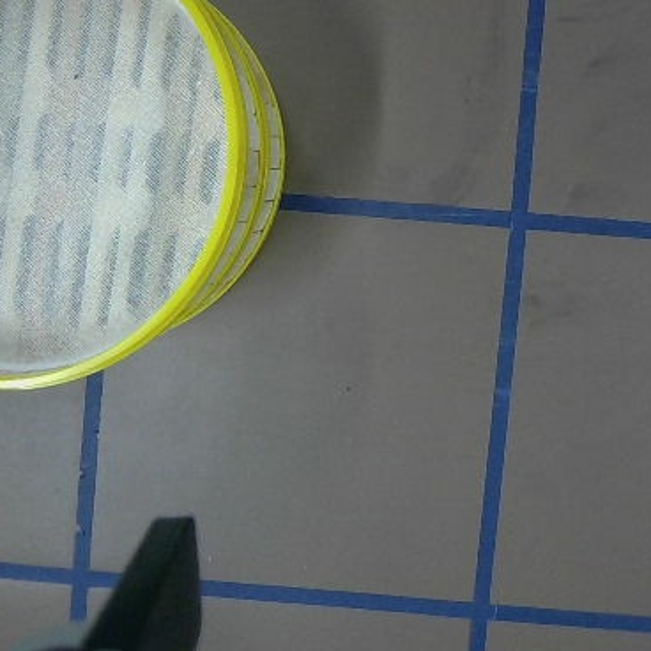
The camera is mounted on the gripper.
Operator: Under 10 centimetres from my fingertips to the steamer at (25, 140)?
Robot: No.
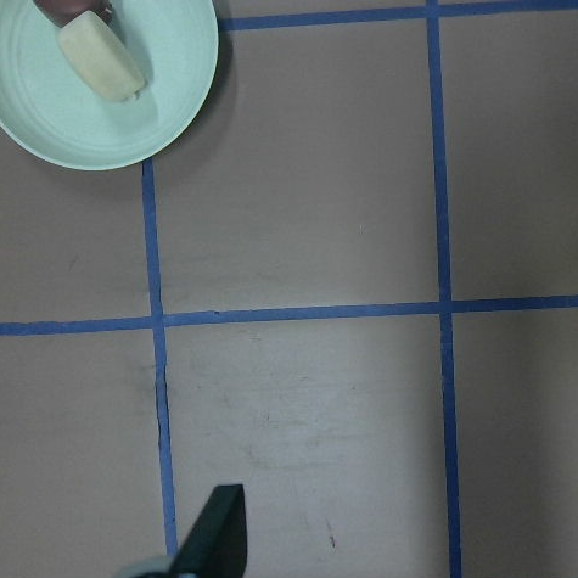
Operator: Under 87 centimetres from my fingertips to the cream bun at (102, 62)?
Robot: Yes.
